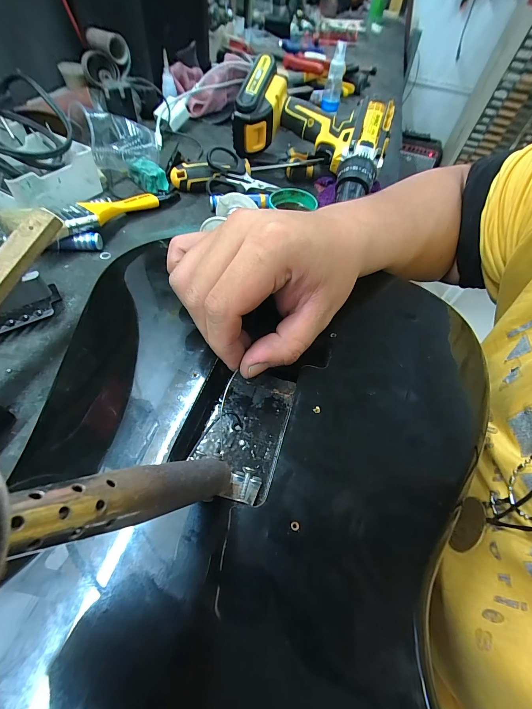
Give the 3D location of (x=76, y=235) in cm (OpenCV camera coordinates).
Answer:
(-19.9, -12.5, 31.8)

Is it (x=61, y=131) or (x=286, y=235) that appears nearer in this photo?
(x=286, y=235)

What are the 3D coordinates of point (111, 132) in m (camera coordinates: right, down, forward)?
(-0.204, -0.293, 0.399)

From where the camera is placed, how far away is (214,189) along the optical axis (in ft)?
1.373

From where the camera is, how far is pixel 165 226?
14.49 inches

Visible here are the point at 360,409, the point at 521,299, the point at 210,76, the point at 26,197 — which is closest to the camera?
the point at 360,409

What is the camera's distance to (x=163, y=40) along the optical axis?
481 mm

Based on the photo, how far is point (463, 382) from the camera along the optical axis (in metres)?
0.200

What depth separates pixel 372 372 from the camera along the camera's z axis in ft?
0.670

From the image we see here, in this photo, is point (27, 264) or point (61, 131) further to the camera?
point (61, 131)

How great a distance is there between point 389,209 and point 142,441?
256mm

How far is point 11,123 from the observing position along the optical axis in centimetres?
36.4

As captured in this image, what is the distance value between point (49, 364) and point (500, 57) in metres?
2.429

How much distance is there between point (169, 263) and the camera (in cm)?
21.7

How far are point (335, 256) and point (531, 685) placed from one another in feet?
0.779

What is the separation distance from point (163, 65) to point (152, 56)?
2.7 centimetres

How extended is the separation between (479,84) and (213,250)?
2.492 metres

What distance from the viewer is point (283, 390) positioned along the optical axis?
0.723 feet

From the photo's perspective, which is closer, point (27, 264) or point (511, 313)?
point (27, 264)

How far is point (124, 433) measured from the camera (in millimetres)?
169

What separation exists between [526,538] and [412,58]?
7.142 ft

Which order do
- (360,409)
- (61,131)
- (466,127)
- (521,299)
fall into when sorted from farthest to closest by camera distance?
(466,127) → (61,131) → (521,299) → (360,409)

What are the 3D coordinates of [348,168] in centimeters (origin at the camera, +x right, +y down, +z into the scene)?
(10.6, -23.6, 38.5)
